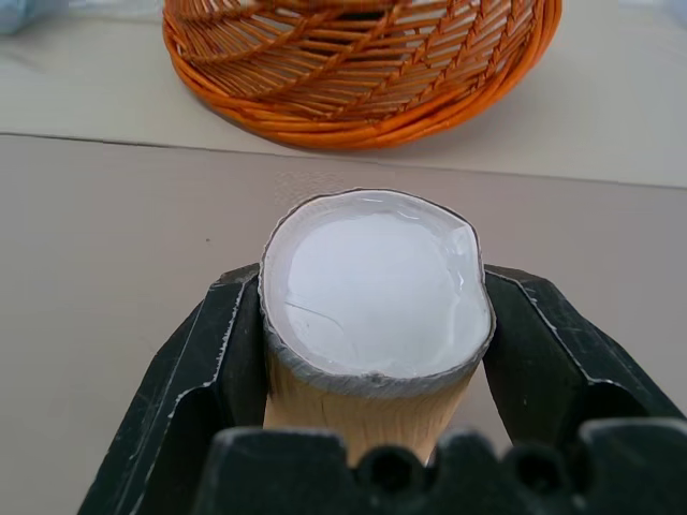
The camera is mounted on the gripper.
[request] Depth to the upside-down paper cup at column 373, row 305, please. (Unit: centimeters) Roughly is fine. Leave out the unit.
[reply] 8
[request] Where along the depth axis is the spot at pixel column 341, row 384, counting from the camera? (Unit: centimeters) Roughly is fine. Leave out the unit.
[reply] 7
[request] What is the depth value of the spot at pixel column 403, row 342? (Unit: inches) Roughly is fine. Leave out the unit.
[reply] 3
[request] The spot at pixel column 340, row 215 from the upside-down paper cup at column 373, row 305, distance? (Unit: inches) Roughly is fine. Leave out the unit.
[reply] 1
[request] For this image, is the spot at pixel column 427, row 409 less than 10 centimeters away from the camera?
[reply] Yes
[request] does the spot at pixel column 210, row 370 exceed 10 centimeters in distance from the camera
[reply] No
